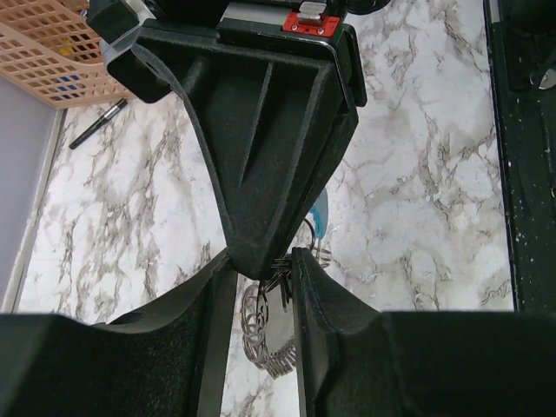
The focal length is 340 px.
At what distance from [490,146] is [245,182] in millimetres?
402

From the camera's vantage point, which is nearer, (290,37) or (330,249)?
(290,37)

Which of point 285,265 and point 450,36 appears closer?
point 285,265

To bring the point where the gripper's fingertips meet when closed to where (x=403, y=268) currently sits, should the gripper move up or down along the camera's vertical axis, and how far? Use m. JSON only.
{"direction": "down", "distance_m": 0.048}

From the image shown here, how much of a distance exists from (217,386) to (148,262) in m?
0.45

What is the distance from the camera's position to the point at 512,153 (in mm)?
411

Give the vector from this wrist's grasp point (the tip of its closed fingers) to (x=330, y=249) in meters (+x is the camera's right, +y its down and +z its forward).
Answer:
(0.071, 0.029, 0.289)

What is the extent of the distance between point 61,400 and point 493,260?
443 millimetres

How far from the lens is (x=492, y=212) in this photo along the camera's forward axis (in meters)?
0.40

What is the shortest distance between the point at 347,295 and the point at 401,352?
0.199 feet

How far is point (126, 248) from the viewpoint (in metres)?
0.52

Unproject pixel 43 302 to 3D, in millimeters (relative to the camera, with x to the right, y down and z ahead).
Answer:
(-376, 142, 533)

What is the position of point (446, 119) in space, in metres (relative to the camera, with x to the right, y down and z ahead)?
(0.217, -0.122, 0.442)

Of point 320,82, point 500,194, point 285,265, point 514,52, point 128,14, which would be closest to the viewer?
point 320,82

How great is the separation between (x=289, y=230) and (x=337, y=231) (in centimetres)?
31.6

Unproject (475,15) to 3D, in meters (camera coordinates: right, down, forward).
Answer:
(0.271, -0.276, 0.470)

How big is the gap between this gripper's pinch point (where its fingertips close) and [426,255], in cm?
31.6

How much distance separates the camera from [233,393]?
42.2 cm

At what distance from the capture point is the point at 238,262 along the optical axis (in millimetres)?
129

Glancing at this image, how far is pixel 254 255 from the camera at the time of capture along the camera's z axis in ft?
0.41

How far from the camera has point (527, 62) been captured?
0.43 metres

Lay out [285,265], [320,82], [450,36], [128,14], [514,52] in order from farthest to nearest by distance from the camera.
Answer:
[450,36] → [514,52] → [128,14] → [285,265] → [320,82]

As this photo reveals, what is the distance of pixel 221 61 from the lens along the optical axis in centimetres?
14.1

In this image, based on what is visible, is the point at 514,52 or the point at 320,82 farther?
the point at 514,52

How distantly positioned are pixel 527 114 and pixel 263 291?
44.3cm

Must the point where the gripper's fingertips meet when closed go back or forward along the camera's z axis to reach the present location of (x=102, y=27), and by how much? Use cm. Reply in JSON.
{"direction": "forward", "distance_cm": 3.4}

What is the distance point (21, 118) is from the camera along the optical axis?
0.58m
